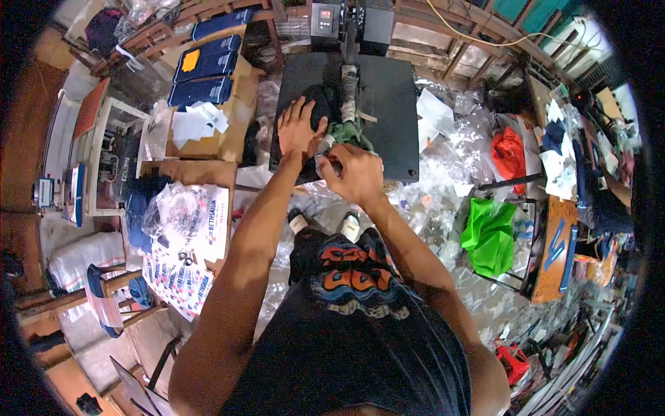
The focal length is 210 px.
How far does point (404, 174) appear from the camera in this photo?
534mm

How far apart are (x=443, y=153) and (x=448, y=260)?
0.78 meters

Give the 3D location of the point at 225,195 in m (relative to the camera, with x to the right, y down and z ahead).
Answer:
(-0.338, -0.023, 0.684)

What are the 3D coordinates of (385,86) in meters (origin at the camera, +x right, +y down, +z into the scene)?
(0.184, -0.342, 0.544)

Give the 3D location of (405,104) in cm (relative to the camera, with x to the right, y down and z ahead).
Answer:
(23.6, -27.8, 53.0)

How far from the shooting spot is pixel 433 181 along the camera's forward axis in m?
1.38

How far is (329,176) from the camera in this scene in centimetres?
40.7

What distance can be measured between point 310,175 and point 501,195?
1.39 metres

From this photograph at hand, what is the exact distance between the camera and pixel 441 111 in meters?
1.36

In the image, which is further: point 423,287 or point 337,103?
point 337,103

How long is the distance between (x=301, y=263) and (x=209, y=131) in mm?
782

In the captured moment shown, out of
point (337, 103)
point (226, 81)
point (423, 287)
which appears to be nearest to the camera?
point (423, 287)

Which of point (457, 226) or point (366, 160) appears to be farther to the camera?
point (457, 226)

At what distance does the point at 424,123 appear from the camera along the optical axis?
4.428 feet

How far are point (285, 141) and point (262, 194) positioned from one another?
160 millimetres

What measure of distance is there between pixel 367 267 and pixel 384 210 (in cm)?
13.9

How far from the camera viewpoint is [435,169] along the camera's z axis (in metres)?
1.35

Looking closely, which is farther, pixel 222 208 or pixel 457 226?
pixel 457 226

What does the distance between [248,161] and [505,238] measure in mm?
1903

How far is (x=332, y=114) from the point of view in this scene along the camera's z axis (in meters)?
0.49

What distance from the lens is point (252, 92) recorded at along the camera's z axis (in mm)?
1300

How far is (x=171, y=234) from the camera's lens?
655mm

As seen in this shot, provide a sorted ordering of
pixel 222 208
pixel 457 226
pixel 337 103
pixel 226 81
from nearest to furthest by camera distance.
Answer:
pixel 337 103
pixel 222 208
pixel 226 81
pixel 457 226
